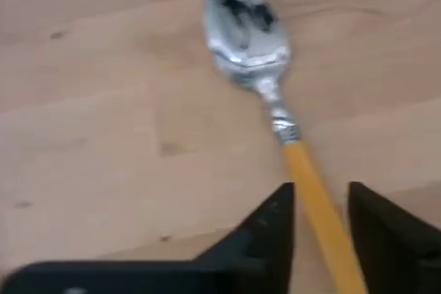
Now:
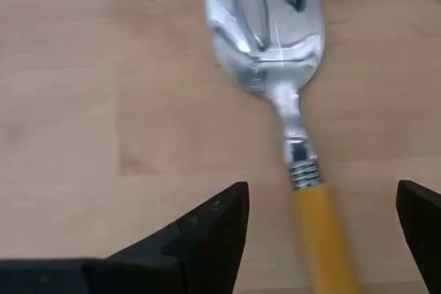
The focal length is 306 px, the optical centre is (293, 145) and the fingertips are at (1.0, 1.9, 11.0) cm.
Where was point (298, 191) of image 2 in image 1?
[284, 146]
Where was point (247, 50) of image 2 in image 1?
[237, 61]
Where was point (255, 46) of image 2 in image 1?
[242, 58]
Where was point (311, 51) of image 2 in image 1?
[282, 55]
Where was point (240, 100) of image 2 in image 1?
[236, 95]
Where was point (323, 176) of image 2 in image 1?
[301, 137]
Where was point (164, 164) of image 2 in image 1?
[191, 145]
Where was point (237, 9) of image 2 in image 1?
[227, 35]
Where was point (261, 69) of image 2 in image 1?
[248, 72]
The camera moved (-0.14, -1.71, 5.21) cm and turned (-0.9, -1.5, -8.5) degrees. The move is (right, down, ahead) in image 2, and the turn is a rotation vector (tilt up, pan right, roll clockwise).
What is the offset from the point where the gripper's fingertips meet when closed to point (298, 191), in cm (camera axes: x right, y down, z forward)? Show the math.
Match in image 1: (284, 146)
Lens distortion: small
With the camera's turn undone = (284, 146) rotated by (0.9, 1.5, 8.5) degrees = (292, 140)
Shift in y = 140 - 191 = -51 px
Pixels from centre = 140 - 145 = -5 px
Depth = (focal length · move down - pixels from centre · move ahead) / shift = (306 · (-1.71) - (-5) · 5.21) / (-51) = (-523.26 - (-26.05)) / (-51) = -497.21 / (-51) = 9.7 cm
Right of the camera = (x - centre x) · depth / focal length = (298 - 293) · 9.7 / 306 = 0.2 cm
Down from the camera = (y - centre y) · depth / focal length = (191 - 145) · 9.7 / 306 = 1.5 cm
Offset = (right, down, depth) - fingertips = (0.2, 1.5, 9.7) - (1.0, 1.9, 11.0) = (-0.8, -0.4, -1.3) cm
Would the fingertips close on that exact spot? yes
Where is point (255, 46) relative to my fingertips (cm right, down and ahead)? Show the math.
Match in image 1: (242, 58)
Lens distortion: small
With the camera's turn undone = (242, 58) rotated by (0.9, 1.5, 8.5) degrees = (264, 47)
Shift in x = 264 - 255 = 9 px, too small to triangulate
Depth ≈ 10.8 cm
Right of the camera = (x - centre x) · depth / focal length = (255 - 293) · 10.8 / 306 = -1.3 cm
Down from the camera = (y - centre y) · depth / focal length = (46 - 145) · 10.8 / 306 = -3.5 cm
Offset = (right, down, depth) - fingertips = (-1.3, -3.5, 10.8) - (1.0, 1.9, 11.0) = (-2.3, -5.4, -0.2) cm
Would the fingertips close on that exact spot? no
